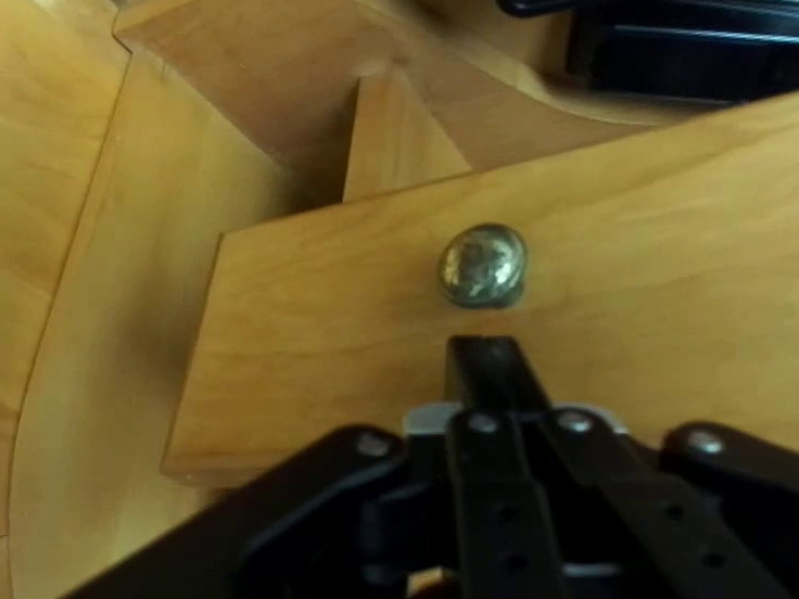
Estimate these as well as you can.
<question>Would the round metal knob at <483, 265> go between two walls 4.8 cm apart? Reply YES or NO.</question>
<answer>YES</answer>
